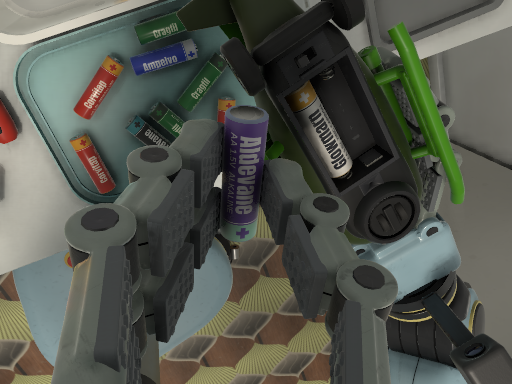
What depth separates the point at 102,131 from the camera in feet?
1.094

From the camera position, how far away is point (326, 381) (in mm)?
1658

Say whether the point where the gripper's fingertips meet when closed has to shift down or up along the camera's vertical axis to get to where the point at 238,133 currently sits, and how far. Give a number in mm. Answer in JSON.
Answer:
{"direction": "up", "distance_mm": 18}

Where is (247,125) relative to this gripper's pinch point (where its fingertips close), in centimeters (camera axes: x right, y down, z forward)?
(0.3, -2.0, -1.6)

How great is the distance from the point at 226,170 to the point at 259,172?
1.1cm

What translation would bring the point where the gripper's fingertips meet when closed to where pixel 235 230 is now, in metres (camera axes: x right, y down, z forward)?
(-0.002, 0.015, 0.007)

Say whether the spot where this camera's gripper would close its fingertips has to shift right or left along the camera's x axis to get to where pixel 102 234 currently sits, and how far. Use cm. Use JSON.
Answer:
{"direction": "left", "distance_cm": 2.7}

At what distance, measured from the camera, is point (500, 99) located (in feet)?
3.304

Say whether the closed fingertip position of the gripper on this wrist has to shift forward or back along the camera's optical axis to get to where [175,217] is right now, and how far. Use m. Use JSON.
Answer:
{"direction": "back", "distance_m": 0.045}

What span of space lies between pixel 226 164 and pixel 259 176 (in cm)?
1.2

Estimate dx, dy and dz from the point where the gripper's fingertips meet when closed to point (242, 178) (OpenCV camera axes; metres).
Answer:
(0.001, -0.004, -0.006)

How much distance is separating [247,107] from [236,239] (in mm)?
49

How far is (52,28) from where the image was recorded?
254mm

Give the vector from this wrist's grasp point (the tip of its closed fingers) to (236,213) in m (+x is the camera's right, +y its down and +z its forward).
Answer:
(-0.002, 0.008, 0.003)

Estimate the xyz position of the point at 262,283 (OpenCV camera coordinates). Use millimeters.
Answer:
(22, 303, 1383)

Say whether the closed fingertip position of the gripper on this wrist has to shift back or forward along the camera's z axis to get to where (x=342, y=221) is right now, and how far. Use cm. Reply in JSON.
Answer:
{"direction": "back", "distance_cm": 2.4}

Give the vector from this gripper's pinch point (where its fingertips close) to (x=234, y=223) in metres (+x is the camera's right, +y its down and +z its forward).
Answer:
(-0.003, 0.012, 0.005)

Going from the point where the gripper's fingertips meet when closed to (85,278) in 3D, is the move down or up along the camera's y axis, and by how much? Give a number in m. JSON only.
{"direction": "down", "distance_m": 0.017}

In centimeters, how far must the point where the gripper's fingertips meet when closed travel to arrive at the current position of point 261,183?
0.8

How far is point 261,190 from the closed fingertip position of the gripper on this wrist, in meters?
0.009
